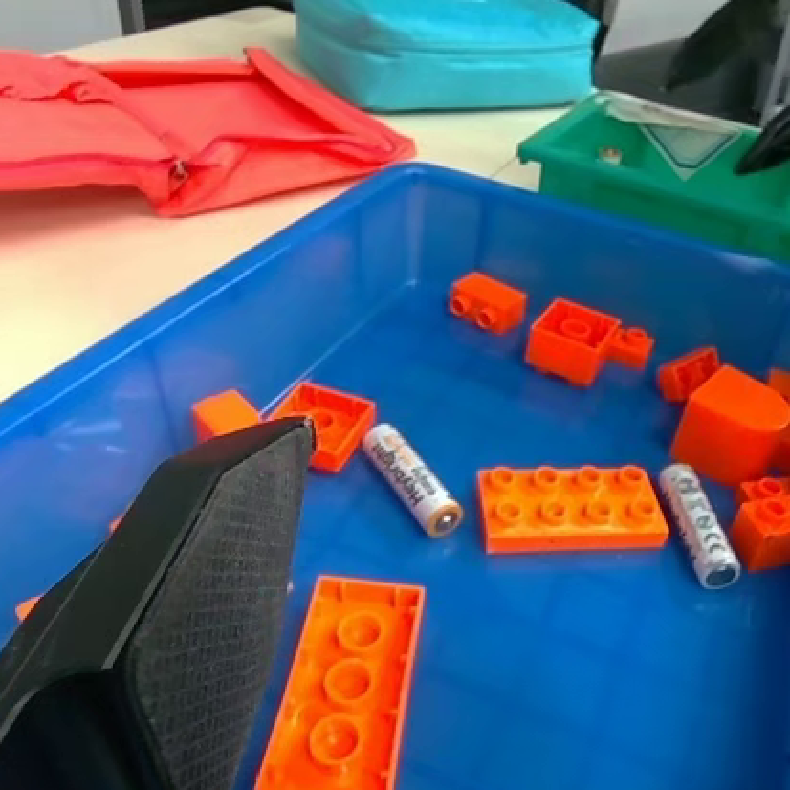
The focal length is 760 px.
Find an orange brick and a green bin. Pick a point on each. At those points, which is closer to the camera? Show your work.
Orange brick: pixel (335, 741), depth ≈ 17.9 cm
Green bin: pixel (611, 176), depth ≈ 33.4 cm
Comparison: 17.9 < 33.4
Closer: orange brick
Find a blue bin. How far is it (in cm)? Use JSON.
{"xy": [586, 683], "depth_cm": 20.9}
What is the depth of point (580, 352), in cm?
30.8
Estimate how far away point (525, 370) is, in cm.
32.3
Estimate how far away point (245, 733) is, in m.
0.073
